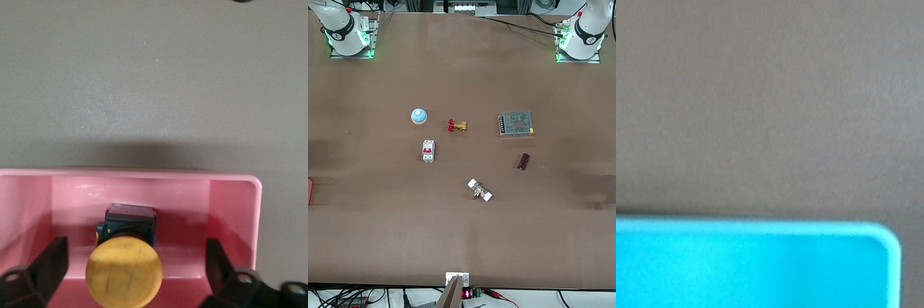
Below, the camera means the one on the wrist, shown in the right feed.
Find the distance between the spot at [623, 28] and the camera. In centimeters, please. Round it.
I'd estimate 20 centimeters.

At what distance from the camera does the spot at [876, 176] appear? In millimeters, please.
The depth is 207 millimeters.

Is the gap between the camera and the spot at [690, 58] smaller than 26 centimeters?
yep

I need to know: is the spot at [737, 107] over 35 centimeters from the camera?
nope

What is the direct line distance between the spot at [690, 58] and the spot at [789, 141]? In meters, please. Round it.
Around 0.05 meters.

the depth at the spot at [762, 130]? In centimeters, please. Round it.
Roughly 20 centimeters.

